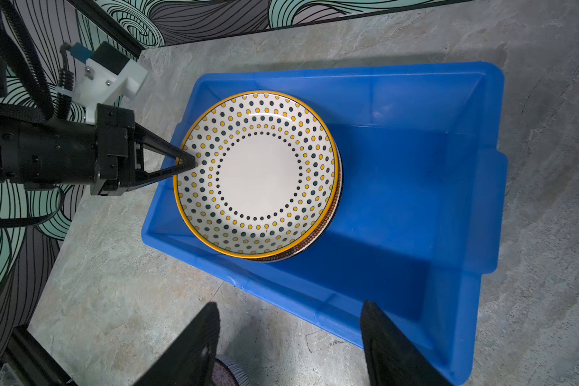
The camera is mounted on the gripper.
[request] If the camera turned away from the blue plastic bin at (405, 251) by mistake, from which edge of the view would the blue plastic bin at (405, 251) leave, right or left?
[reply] right
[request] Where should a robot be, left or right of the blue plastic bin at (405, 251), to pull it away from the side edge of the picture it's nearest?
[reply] left
